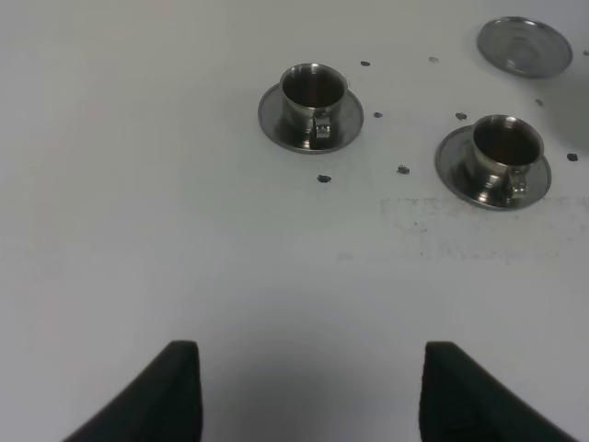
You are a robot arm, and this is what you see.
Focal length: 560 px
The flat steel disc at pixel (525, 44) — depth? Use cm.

60.9 centimetres

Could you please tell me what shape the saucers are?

The saucers are round.

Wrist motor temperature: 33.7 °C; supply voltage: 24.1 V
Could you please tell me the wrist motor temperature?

The wrist motor temperature is 33.7 °C.

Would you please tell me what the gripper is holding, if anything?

The gripper isn't holding anything.

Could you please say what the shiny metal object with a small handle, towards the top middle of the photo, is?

It is a metal cup.

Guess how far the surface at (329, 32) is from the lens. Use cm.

61.2 centimetres

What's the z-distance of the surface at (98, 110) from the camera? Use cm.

51.9 centimetres

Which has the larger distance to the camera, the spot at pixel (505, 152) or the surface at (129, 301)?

the spot at pixel (505, 152)

